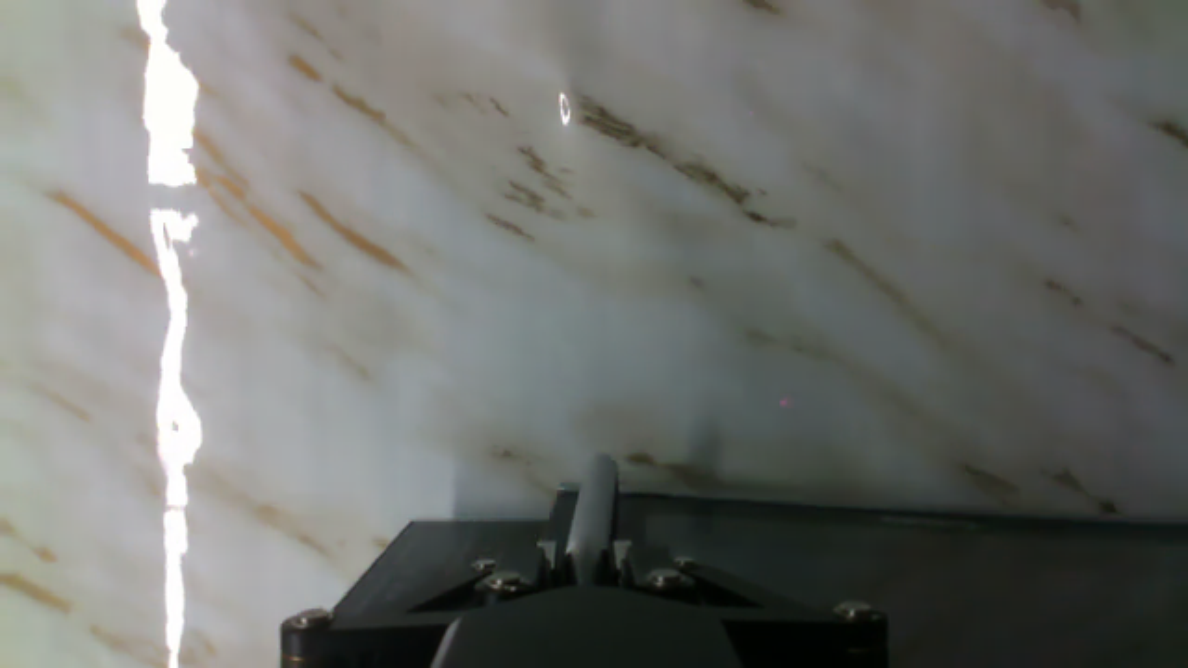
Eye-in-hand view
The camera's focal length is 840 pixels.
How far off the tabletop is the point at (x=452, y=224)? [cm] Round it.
0 centimeters.

